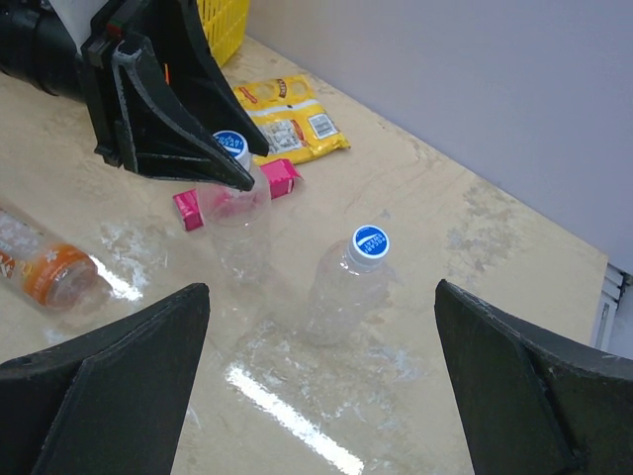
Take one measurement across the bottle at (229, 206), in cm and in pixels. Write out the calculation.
Real size: about 6.0 cm
Endpoints: (199, 206), (269, 206)
Apparent size = 269 - 199 = 70 px
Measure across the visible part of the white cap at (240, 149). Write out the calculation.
Real size: about 2.9 cm
Endpoints: (222, 131), (251, 160)
Apparent size = sqrt((251 - 222)^2 + (160 - 131)^2) = 41 px
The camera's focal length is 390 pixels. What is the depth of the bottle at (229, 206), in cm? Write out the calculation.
Distance = focal length * real size / apparent size = 390 * 6.0 / 70 = 33.4 cm
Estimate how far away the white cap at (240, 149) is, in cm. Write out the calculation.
Distance = focal length * real size / apparent size = 390 * 2.9 / 41 = 27.6 cm
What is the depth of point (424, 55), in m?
0.568
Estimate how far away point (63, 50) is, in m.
0.214
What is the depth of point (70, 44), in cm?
21.4
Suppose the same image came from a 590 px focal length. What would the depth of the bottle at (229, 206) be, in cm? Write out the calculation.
Distance = focal length * real size / apparent size = 590 * 6.0 / 70 = 50.6 cm
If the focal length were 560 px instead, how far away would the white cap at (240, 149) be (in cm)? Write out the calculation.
Distance = focal length * real size / apparent size = 560 * 2.9 / 41 = 39.6 cm
